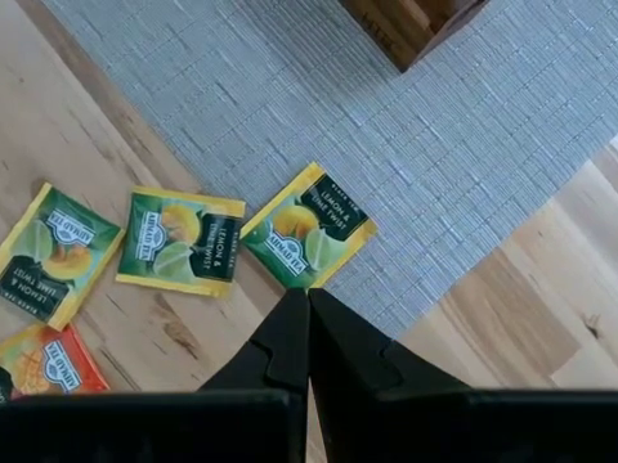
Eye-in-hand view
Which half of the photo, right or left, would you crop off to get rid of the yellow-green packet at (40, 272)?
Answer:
left
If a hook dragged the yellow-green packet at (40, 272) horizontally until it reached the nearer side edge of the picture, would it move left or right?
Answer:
left
